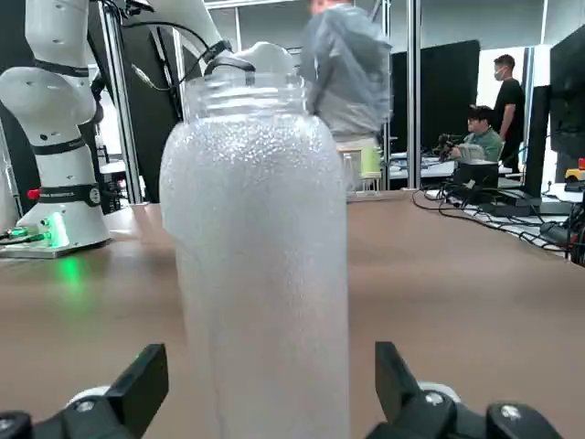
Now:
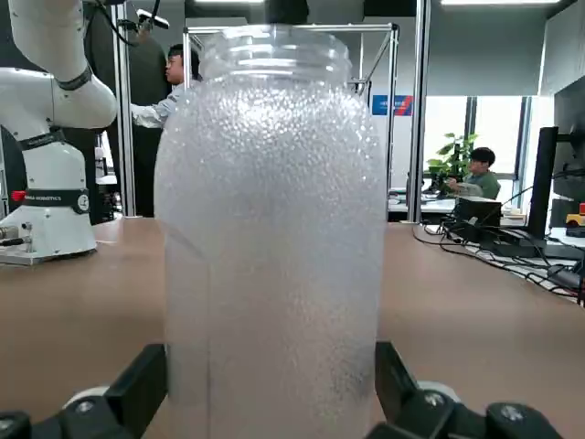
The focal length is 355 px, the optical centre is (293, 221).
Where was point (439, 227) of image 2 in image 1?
[438, 192]
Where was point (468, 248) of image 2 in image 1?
[466, 211]
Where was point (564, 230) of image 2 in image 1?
[563, 185]
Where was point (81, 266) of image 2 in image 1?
[99, 256]
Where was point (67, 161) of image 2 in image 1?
[76, 157]
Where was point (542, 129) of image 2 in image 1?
[536, 88]
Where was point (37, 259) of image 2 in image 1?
[58, 252]
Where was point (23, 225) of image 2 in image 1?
[42, 222]
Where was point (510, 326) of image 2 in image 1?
[500, 284]
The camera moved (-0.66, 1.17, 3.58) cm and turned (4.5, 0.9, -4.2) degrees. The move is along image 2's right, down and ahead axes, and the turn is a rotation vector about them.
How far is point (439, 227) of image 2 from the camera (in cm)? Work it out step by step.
In image 1: (438, 192)
Lens distortion: small
Without the rotation = (438, 192) rotated by (-4.5, -0.9, 4.2) degrees = (432, 230)
Disparity in x = 432 - 439 = -7 px, too small to triangulate
Estimated depth ≈ 129.0 cm
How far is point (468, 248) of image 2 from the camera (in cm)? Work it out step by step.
In image 1: (466, 211)
Lens distortion: small
Without the rotation = (466, 211) rotated by (-4.5, -0.9, 4.2) degrees = (459, 251)
Disparity in x = 459 - 468 = -9 px, too small to triangulate
Estimated depth ≈ 96.2 cm
